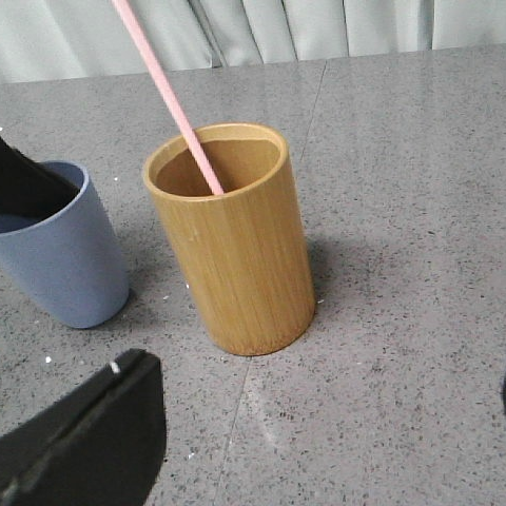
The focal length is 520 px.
Q1. In image terms, which way, left or right, should the gripper shift to go from the blue cup over to the tan bamboo cylinder at <237, 241>?
1. right
2. left
A1. 1. right

Q2. For the slowest grab of the blue cup, should the gripper parked at the left or right edge of the picture be used?
1. right
2. left
A2. 1. right

